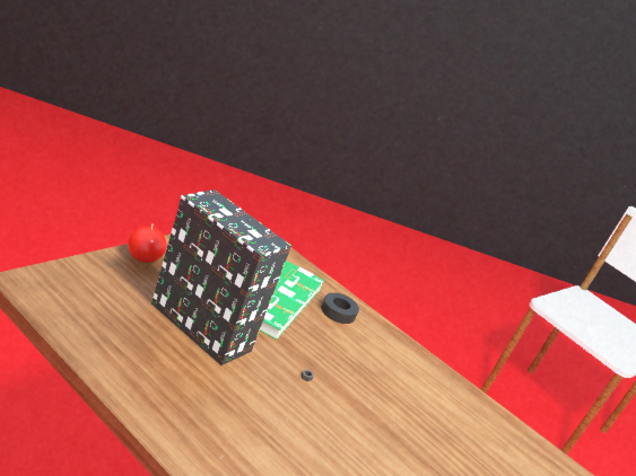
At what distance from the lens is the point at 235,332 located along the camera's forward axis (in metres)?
0.969

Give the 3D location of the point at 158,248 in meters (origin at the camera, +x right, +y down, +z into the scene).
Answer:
(-0.256, 0.018, 1.125)

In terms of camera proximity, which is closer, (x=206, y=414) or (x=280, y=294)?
(x=206, y=414)

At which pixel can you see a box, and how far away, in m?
[218,274], 0.959 m

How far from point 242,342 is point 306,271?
28.9 cm

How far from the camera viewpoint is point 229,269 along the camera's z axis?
94.4 centimetres

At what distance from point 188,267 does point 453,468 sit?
465 millimetres

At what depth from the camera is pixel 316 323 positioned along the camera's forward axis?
116.8 cm

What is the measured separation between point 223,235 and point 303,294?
289mm

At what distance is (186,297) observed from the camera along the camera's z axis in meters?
1.007

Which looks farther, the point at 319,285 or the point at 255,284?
the point at 319,285

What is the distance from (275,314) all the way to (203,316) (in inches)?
6.02

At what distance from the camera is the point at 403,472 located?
93.6 centimetres

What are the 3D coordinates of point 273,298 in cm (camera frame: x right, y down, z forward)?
(-7.3, 10.0, 115.1)

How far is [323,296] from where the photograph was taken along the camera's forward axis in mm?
1249

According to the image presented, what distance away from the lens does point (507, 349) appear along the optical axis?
9.105 ft

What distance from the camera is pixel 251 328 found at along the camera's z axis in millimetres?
1001
